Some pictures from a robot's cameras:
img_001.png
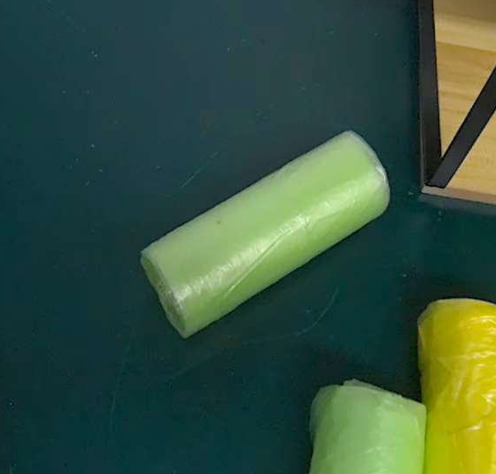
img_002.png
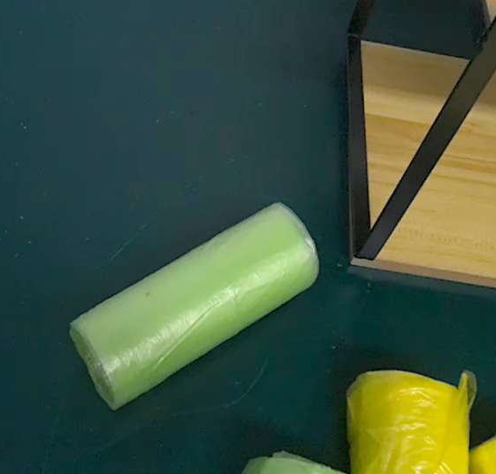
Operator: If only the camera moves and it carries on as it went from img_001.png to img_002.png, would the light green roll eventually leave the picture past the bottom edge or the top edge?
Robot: the bottom edge
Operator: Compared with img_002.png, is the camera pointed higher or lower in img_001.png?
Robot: lower
